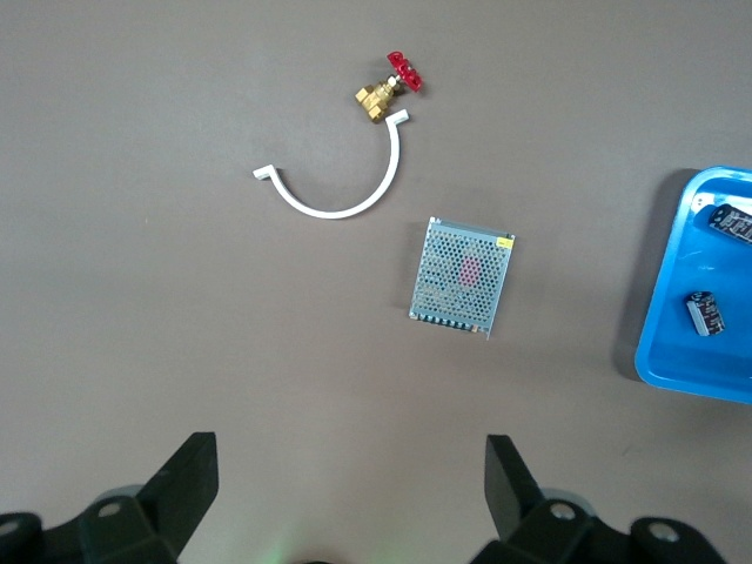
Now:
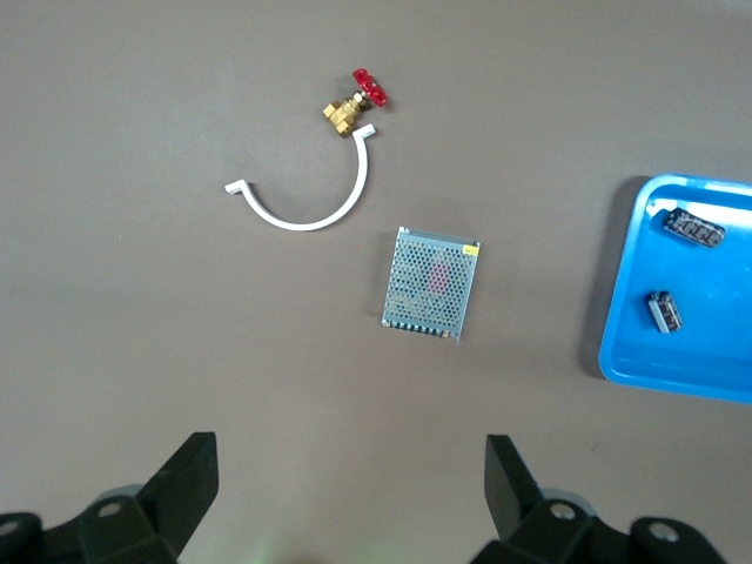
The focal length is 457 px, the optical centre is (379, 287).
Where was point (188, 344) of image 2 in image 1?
[211, 332]
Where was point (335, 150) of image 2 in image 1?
[366, 136]
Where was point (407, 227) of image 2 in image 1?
[438, 217]
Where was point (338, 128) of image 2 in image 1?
[371, 113]
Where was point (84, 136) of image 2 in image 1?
[112, 118]
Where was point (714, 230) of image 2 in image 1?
out of view
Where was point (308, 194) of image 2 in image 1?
[337, 181]
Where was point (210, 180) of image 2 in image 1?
[238, 165]
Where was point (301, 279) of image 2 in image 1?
[327, 268]
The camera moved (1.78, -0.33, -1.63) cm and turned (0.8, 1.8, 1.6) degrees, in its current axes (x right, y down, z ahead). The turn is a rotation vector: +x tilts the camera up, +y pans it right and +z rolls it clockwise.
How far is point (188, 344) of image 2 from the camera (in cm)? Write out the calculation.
In image 1: (211, 332)
Lens distortion: small
Without the rotation = (211, 332) rotated by (-0.8, -1.8, -1.6) degrees = (196, 344)
Disparity in x = 196 − 188 = 8 px, too small to triangulate
Depth ≈ 62.4 cm
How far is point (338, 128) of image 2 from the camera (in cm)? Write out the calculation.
In image 1: (371, 113)
Lens distortion: small
Without the rotation = (371, 113) rotated by (-0.8, -1.8, -1.6) degrees = (352, 121)
Disparity in x = 352 − 338 = 14 px
Pixels from centre = 352 − 379 = -27 px
Depth = (focal length × move right − pixels from centre × move ahead) ÷ disparity = (457 × 1.78 − (-27) × (-1.63)) ÷ 14 = (813.46 − 44.01) ÷ 14 = 769.45 ÷ 14 = 55.0 cm
